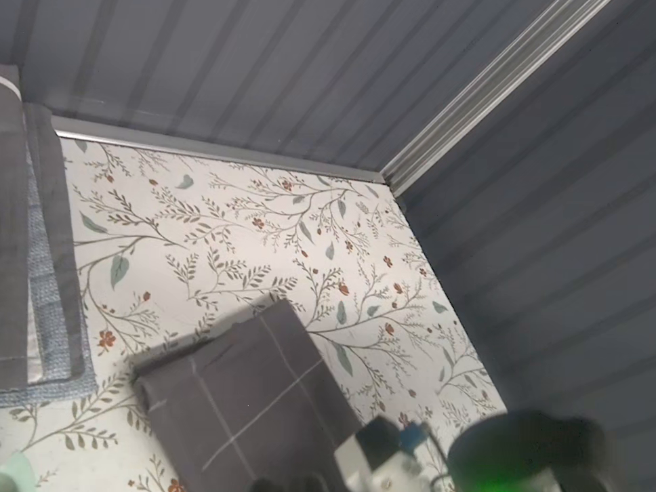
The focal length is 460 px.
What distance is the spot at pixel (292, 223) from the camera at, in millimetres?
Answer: About 550 mm.
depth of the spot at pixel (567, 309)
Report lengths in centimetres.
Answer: The depth is 65 cm.
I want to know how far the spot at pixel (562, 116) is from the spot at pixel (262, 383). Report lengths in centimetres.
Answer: Around 53 cm.
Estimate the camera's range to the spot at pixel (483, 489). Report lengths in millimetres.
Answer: The spot at pixel (483, 489) sits about 213 mm away.
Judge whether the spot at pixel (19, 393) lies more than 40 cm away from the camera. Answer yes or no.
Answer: no
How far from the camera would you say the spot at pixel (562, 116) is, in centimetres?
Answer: Roughly 65 cm.
